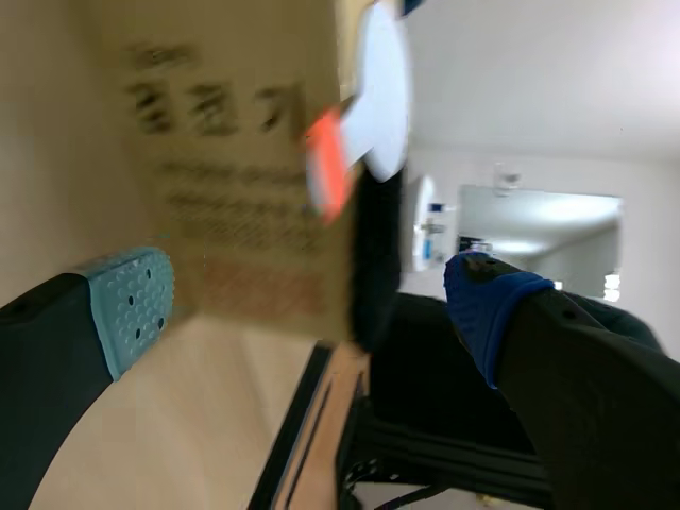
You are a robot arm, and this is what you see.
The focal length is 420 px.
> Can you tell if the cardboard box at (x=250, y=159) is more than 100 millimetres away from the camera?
yes
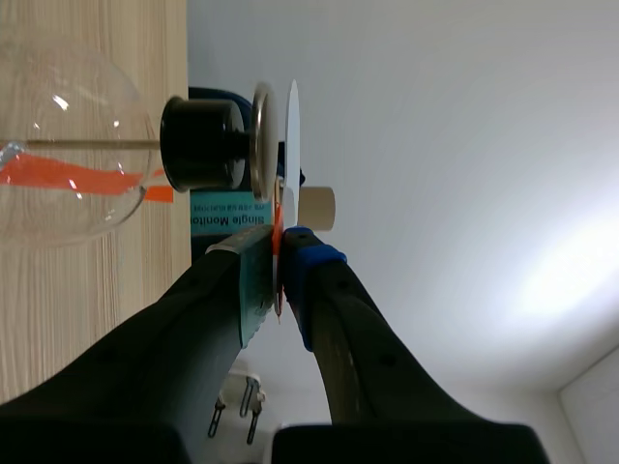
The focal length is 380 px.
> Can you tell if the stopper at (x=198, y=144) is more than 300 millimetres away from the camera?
no
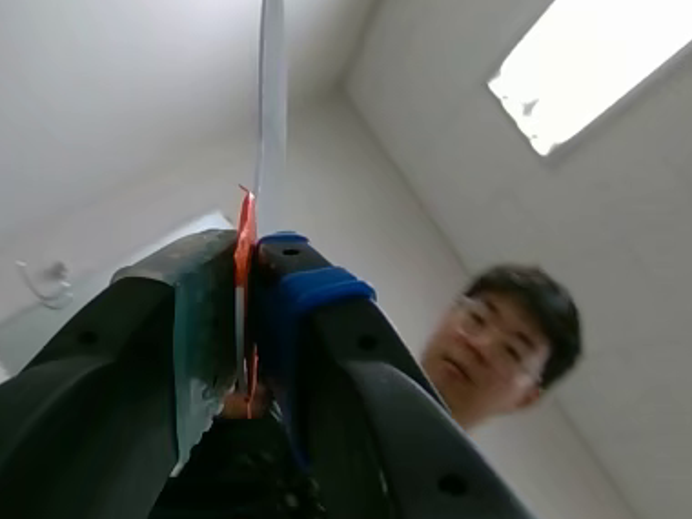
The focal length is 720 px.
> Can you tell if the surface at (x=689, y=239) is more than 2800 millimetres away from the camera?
no
